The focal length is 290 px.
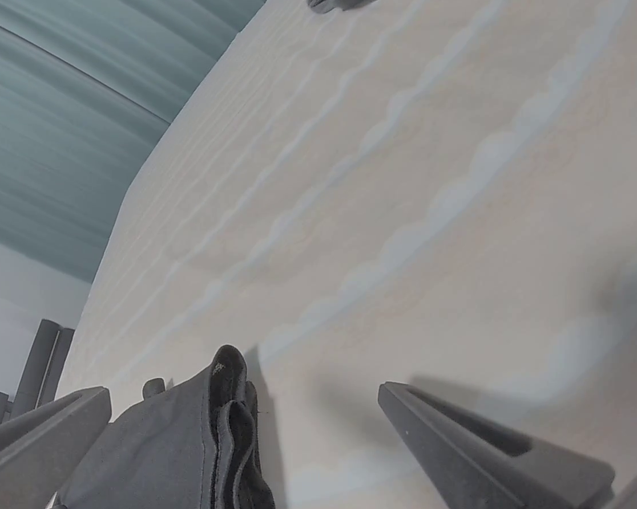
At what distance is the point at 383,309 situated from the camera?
0.13 meters

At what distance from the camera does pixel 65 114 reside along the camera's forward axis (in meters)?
1.10

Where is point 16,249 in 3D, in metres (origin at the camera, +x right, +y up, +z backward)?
(-2.339, 0.020, -1.545)

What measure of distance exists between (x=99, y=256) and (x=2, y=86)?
1.39 m

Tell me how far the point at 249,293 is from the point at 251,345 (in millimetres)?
38

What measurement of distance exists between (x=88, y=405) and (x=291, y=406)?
9.5 cm

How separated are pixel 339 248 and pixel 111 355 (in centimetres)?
39.4

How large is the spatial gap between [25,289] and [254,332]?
2504mm

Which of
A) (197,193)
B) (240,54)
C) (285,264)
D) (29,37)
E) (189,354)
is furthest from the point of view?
(29,37)

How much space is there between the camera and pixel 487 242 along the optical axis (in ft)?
0.37

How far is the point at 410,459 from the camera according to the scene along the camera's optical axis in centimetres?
9.5

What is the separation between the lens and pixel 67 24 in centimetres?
81.3

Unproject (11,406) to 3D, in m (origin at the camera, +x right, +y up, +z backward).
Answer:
(-1.882, -1.040, -1.104)

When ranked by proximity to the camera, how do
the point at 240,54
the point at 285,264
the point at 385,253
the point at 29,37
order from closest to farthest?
the point at 385,253, the point at 285,264, the point at 240,54, the point at 29,37

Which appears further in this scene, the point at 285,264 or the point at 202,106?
the point at 202,106

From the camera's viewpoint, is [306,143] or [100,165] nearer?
[306,143]

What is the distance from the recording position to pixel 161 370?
0.24 m

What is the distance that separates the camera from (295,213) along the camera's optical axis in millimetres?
203

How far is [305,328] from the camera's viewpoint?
0.15 m

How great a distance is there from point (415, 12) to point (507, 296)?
230mm

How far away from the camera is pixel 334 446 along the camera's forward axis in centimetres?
11.4

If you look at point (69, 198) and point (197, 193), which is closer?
point (197, 193)

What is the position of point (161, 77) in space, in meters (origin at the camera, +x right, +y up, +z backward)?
(-0.727, 0.887, -1.173)
